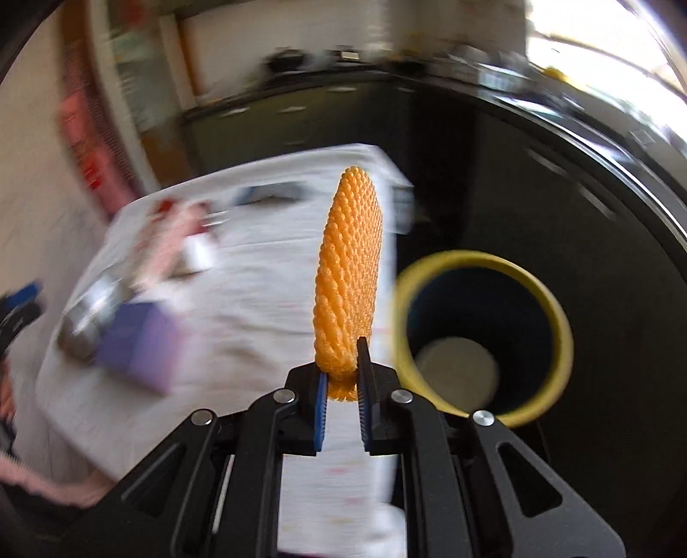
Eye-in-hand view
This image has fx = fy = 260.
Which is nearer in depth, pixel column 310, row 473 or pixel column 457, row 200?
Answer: pixel column 310, row 473
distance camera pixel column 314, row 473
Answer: 144 mm
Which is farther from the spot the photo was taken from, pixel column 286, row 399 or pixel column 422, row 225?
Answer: pixel column 422, row 225
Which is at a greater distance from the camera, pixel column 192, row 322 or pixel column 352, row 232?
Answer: pixel column 192, row 322
